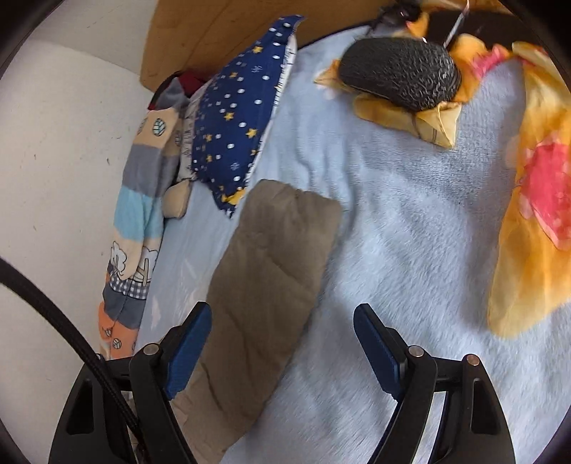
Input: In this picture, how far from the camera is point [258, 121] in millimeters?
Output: 275
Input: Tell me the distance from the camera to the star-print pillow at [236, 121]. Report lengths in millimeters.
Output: 276
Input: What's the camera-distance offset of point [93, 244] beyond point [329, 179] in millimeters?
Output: 583
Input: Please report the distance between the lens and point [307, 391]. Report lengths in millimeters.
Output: 147
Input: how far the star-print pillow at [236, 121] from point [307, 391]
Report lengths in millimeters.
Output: 333
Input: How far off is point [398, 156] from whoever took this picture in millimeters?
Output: 145
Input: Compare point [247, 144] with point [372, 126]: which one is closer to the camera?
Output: point [372, 126]
